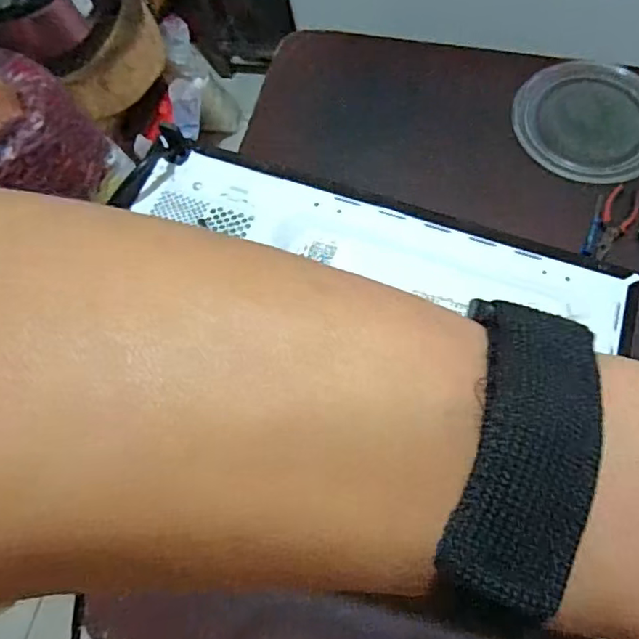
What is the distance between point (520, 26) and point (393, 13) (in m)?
0.368

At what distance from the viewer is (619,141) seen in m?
0.800

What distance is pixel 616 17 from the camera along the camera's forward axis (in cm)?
139.9

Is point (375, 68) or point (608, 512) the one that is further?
point (375, 68)

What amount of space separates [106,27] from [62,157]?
1.253 ft

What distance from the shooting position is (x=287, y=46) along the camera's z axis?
100.3 centimetres

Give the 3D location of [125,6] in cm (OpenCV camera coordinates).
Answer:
(-44.3, -75.8, 146.5)

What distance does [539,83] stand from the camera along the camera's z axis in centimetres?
86.1

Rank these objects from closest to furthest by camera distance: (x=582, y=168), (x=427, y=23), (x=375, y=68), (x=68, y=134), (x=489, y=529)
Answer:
1. (x=489, y=529)
2. (x=582, y=168)
3. (x=375, y=68)
4. (x=68, y=134)
5. (x=427, y=23)

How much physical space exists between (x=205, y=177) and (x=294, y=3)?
1165mm

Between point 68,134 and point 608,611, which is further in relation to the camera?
point 68,134

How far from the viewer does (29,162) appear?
4.158ft

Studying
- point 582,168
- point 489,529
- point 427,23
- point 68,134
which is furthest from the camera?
point 427,23

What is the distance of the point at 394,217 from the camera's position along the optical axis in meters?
0.471

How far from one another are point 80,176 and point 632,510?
1.415 metres

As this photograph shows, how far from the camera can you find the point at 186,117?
1.732m

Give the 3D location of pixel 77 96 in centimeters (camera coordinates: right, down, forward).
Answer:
(-54.7, -53.1, 146.5)

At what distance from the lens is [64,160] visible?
130.7 cm

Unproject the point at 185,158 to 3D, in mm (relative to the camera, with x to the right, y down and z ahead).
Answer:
(-107, -140, 514)

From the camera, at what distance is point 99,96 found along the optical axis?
1.502 m

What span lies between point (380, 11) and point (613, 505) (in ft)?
5.479

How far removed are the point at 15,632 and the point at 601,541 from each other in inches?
63.55
